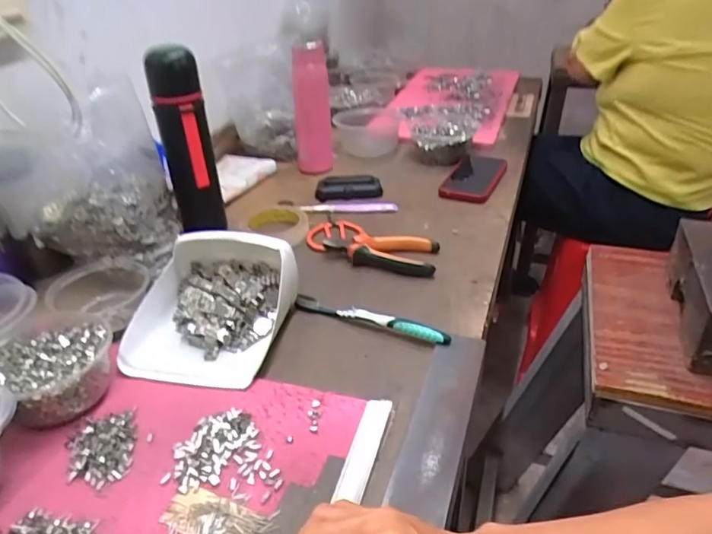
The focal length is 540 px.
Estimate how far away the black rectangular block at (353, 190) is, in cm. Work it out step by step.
Endpoints: (315, 190), (381, 185)
Real size ≈ 10.8 cm
Size in the image = √((381 - 315)² + (190 - 185)²) = 66 px
Distance from the camera = focal length × real size / size in the image = 540 × 10.8 / 66 = 88.4 cm
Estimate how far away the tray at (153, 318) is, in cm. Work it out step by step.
Endpoints: (119, 369), (292, 249)
Real size ≈ 22.5 cm
Size in the image = √((292 - 119)² + (369 - 249)²) = 211 px
Distance from the camera = focal length × real size / size in the image = 540 × 22.5 / 211 = 57.6 cm
